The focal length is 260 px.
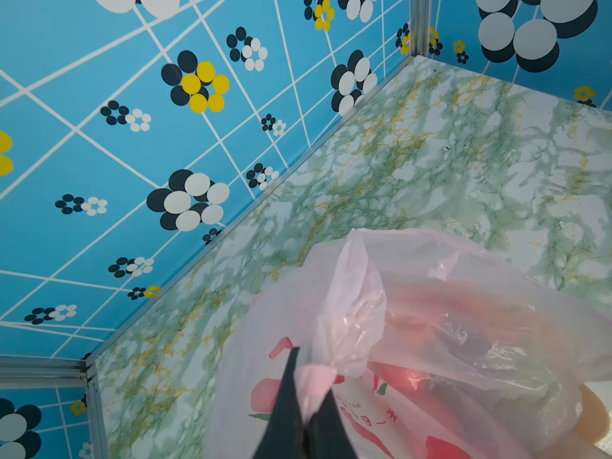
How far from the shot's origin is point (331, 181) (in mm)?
604

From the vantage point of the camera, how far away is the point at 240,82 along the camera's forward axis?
495 mm

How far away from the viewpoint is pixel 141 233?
551 mm

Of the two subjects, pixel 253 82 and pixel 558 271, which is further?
pixel 253 82

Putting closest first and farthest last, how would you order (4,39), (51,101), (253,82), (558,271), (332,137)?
(4,39) < (51,101) < (558,271) < (253,82) < (332,137)

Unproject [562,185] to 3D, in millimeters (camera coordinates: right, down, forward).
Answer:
(442, -71, 443)

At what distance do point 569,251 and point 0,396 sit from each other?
3.394 feet

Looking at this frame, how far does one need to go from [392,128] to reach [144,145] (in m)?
0.534

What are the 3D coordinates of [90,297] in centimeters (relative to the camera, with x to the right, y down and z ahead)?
(-47.2, 13.6, 56.4)

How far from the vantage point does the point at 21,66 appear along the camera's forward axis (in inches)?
12.51

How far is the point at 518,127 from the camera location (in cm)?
51.0

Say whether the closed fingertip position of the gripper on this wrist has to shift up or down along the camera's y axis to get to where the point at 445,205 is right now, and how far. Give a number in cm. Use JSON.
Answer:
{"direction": "up", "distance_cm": 9.0}

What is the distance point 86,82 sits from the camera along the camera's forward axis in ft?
1.191

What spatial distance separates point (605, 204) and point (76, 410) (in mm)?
1099

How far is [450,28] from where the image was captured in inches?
24.79

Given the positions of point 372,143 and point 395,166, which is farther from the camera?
point 372,143

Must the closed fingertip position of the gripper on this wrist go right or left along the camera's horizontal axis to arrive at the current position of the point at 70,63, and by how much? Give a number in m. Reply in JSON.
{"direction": "left", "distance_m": 0.328}

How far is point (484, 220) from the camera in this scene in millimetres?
463

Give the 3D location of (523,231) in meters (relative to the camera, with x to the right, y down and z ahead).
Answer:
(0.364, 0.003, 0.436)

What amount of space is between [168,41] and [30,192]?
0.313 metres

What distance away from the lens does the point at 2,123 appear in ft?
1.108

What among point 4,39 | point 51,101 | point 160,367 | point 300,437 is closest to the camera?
point 300,437

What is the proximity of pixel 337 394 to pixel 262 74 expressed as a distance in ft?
1.743

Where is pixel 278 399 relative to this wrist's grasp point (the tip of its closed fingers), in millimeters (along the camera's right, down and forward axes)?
(-5, -3, -26)

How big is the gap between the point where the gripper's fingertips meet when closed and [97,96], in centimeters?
48.8

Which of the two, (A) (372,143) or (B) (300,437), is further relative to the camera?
(A) (372,143)

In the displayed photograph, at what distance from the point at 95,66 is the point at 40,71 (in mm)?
63
